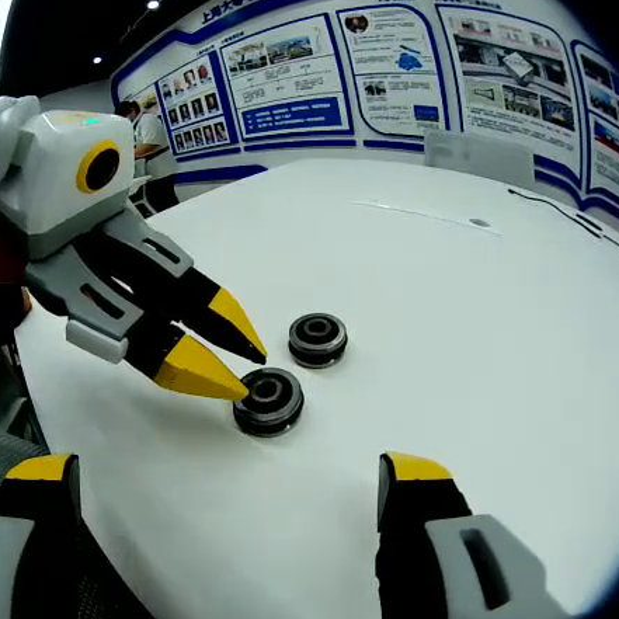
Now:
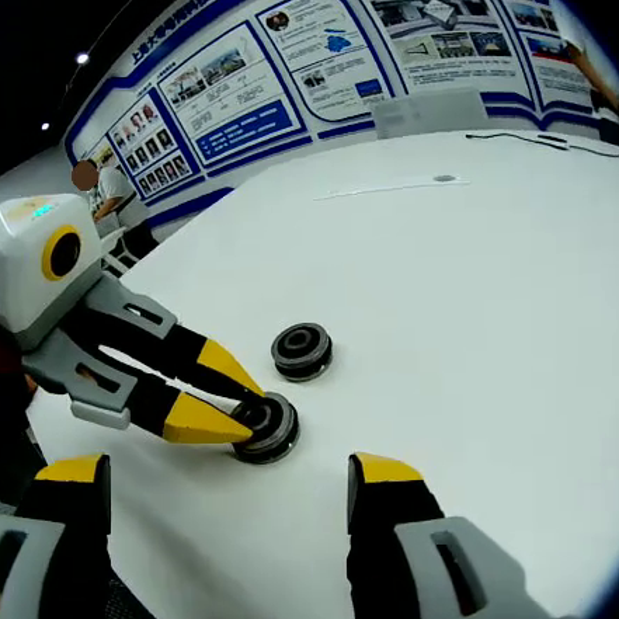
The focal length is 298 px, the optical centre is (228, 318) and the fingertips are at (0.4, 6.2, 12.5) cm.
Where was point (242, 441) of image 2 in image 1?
[241, 405]
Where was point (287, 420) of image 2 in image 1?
[295, 401]
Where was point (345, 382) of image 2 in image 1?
[356, 377]
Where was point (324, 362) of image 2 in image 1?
[337, 356]
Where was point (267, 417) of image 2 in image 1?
[277, 392]
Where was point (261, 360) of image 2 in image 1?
[276, 336]
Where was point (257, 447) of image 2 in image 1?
[258, 418]
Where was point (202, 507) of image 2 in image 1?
[188, 471]
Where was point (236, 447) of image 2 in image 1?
[235, 412]
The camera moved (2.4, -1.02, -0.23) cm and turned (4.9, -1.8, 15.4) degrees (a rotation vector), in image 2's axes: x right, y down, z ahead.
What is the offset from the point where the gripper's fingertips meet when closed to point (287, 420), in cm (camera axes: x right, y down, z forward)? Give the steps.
Same point in image 1: (295, 401)
Lens distortion: small
With the camera's turn undone = (295, 401) rotated by (-4.9, 1.8, -15.4) degrees = (331, 407)
Shift in x = 331 - 287 = 44 px
Pixels from centre = 331 - 228 = 103 px
Depth = (focal length * move right - pixels from centre * move ahead) / shift = (298 * 2.4 - 103 * (-0.23)) / 44 = (715.2 - (-23.69)) / 44 = 738.89 / 44 = 16.8 cm
Right of the camera: about 3.5 cm
Down from the camera: about 6.1 cm
Offset = (right, down, depth) - fingertips = (3.5, 6.1, 16.8) - (0.4, 6.2, 12.5) = (3.1, -0.1, 4.3) cm
Between the fingers? no
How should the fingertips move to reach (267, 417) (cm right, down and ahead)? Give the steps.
Same point in image 1: (277, 392)
Lens distortion: small
With the camera's turn undone = (277, 392) rotated by (-4.9, 1.8, -15.4) degrees = (310, 402)
Shift in x = 310 - 267 = 43 px
Pixels from centre = 310 - 228 = 82 px
Depth = (focal length * move right - pixels from centre * move ahead) / shift = (298 * 2.4 - 82 * (-0.23)) / 43 = (715.2 - (-18.86)) / 43 = 734.06 / 43 = 17.1 cm
Right of the camera: about 2.3 cm
Down from the camera: about 5.9 cm
Offset = (right, down, depth) - fingertips = (2.3, 5.9, 17.1) - (0.4, 6.2, 12.5) = (1.9, -0.3, 4.6) cm
Between the fingers? no
